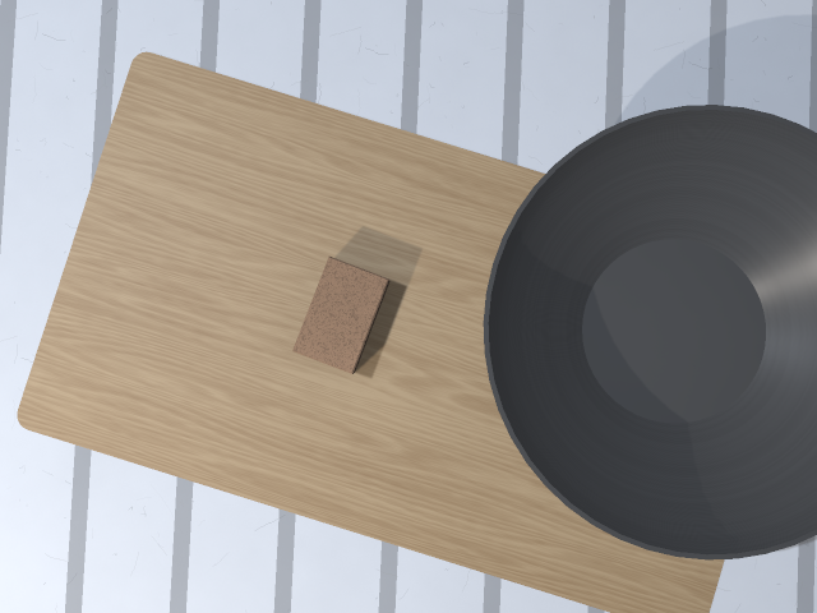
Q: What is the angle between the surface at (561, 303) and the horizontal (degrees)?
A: 38°.
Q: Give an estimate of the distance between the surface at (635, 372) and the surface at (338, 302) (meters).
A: 0.17 m.
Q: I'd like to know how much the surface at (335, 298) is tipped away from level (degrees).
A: 0°.
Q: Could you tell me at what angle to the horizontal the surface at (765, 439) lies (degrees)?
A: 39°.
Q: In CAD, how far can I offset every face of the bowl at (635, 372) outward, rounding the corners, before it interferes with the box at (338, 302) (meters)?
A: 0.06 m.
